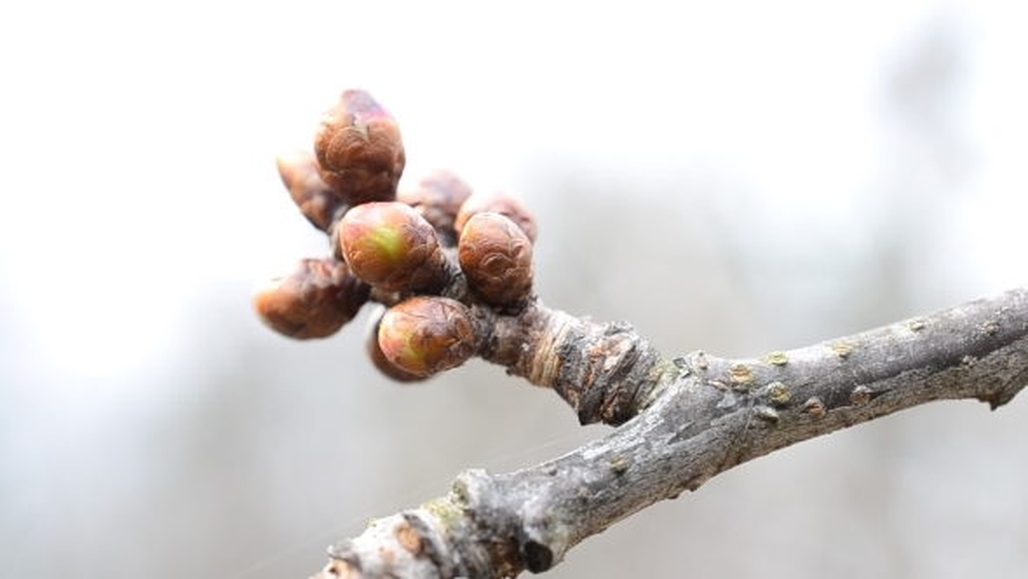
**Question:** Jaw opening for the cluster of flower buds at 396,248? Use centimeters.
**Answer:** roughly 1.2 centimetres

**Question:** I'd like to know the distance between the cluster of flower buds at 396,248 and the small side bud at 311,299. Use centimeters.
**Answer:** approx 0.9 centimetres

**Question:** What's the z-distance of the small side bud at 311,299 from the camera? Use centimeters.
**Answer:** The depth is 5.6 centimetres.

